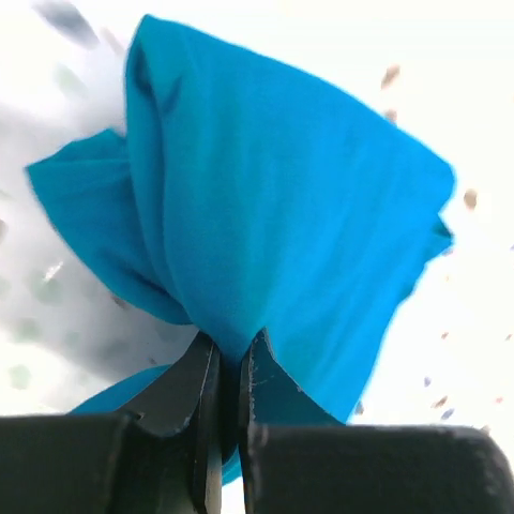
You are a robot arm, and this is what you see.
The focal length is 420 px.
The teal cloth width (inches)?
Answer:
5.1 in wide.
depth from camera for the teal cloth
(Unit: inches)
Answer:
5.5 in or so.
